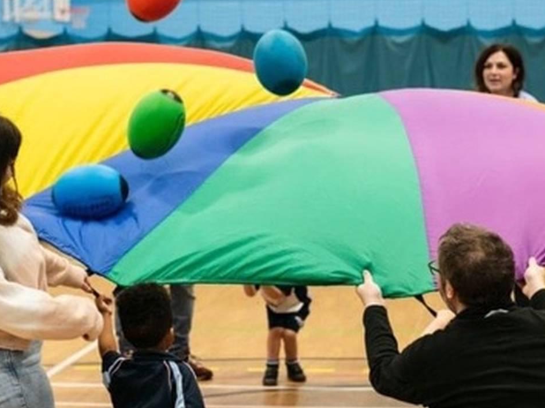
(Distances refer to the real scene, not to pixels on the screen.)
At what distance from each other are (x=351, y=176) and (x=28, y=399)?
50.0 inches

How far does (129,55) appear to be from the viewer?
5.56 metres

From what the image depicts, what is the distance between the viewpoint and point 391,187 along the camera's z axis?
4.26 meters

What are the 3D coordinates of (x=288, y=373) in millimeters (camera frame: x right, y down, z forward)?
(87, 903, 7246)

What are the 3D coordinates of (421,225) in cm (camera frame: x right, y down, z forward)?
(45, 7, 410)

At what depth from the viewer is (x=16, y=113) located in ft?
16.2

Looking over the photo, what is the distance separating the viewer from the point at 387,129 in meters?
4.60

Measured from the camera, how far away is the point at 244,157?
4532mm

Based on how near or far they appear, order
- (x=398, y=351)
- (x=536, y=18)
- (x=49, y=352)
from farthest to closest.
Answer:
(x=536, y=18)
(x=49, y=352)
(x=398, y=351)

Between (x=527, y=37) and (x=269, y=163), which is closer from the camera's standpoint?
(x=269, y=163)

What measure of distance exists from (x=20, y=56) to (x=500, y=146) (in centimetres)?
209

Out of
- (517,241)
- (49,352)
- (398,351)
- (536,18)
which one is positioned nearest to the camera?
(398,351)

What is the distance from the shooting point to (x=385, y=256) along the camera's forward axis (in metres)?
3.96

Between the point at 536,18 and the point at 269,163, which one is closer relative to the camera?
the point at 269,163

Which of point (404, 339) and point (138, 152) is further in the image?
point (404, 339)

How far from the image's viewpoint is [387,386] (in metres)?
3.26

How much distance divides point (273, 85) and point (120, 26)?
15.4 m

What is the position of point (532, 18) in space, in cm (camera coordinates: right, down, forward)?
(350, -250, 1832)

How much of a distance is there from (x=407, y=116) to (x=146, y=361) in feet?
4.42

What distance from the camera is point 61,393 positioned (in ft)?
23.2

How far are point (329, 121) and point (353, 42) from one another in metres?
9.41

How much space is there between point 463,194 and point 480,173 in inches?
4.3

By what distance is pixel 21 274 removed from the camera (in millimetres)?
3590
